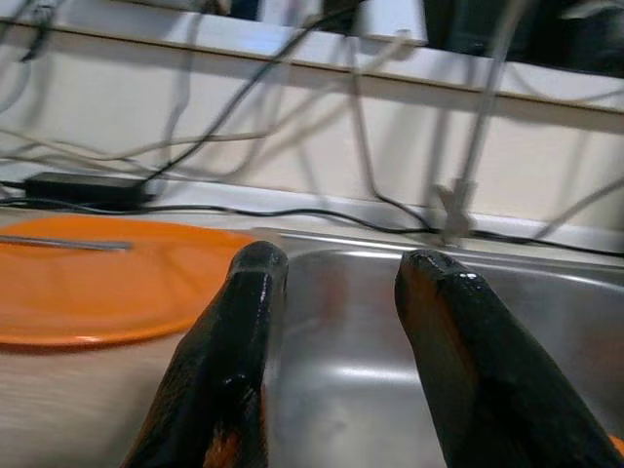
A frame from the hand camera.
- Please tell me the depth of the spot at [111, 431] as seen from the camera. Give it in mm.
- It's 164mm away.
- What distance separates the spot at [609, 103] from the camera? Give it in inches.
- It's 20.0in away.
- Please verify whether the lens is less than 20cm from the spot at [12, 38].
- no
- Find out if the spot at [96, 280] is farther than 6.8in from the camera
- yes
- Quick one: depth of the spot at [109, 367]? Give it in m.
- About 0.202m.
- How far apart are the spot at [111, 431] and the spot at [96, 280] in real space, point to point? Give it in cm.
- It's about 15.3cm.
